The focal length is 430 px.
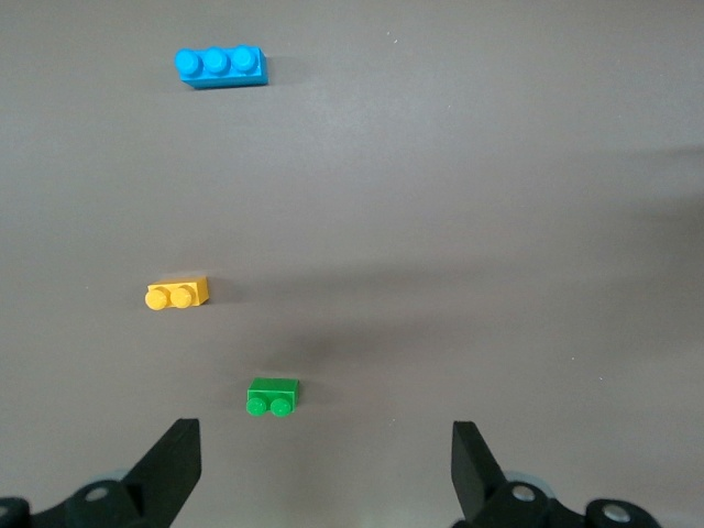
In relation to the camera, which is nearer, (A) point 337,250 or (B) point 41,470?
(A) point 337,250

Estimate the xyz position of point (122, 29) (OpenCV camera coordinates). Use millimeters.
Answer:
(-281, -290, 511)

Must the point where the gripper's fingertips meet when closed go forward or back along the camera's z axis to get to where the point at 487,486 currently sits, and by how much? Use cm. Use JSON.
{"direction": "back", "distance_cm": 4.5}

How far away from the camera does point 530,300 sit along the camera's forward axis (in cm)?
58.0

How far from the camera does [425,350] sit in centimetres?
59.3

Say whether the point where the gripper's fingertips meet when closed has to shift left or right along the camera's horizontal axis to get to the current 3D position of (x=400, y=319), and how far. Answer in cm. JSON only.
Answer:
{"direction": "right", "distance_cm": 7.3}

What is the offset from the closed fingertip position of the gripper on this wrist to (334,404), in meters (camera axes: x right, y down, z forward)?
(-0.019, 0.131, 0.443)

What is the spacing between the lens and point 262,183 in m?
0.55

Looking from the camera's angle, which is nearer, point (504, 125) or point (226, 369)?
point (504, 125)

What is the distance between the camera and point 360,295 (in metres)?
0.58

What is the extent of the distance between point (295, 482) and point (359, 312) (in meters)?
0.28

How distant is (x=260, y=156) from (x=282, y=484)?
0.47 m

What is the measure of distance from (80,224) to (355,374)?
1.372 feet

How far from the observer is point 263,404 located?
0.55 metres

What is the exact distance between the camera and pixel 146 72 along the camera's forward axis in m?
0.52

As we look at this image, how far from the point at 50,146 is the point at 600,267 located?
0.73 meters

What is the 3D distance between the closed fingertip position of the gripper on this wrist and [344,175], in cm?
42.4

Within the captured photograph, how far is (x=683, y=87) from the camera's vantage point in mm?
528

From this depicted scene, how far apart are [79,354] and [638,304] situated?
0.78 m

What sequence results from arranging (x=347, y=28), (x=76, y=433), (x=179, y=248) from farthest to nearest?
(x=76, y=433), (x=179, y=248), (x=347, y=28)

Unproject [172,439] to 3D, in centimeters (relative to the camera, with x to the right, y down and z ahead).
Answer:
(-8.2, 7.6, 18.9)

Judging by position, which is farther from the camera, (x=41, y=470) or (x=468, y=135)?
(x=41, y=470)

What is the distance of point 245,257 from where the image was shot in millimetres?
566

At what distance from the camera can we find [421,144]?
0.54 metres

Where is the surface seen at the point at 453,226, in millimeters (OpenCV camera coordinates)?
(129, -56, 560)

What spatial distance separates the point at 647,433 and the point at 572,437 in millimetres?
110

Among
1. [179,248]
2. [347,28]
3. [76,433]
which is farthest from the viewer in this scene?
[76,433]
